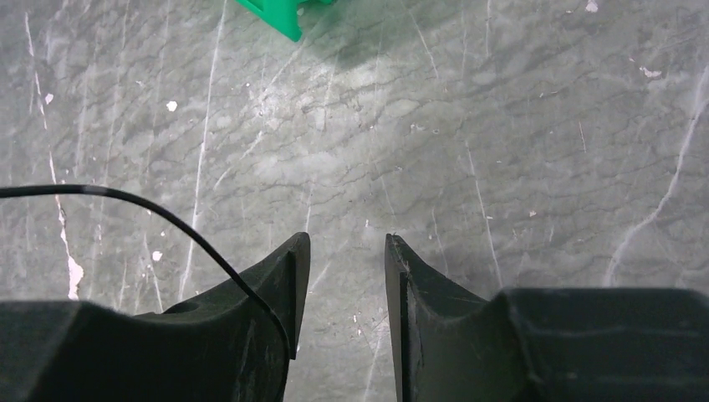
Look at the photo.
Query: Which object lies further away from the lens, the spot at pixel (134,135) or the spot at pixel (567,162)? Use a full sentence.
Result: Of the spot at pixel (134,135) and the spot at pixel (567,162), the one sitting further away is the spot at pixel (134,135).
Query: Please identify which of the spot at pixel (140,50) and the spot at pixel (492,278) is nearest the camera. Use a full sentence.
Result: For the spot at pixel (140,50) versus the spot at pixel (492,278), closer to the camera is the spot at pixel (492,278).
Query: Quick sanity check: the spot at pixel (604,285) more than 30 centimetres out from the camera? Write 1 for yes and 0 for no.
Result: 0
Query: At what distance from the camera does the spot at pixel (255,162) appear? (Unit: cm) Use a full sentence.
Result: In this image, the depth of the spot at pixel (255,162) is roughly 20.4 centimetres.
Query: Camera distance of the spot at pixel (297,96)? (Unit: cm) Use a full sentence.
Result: The spot at pixel (297,96) lies at roughly 19.3 centimetres from the camera.
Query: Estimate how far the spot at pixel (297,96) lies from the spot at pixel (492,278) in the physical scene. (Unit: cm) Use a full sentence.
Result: The vector from the spot at pixel (492,278) to the spot at pixel (297,96) has a length of 13.4 centimetres.
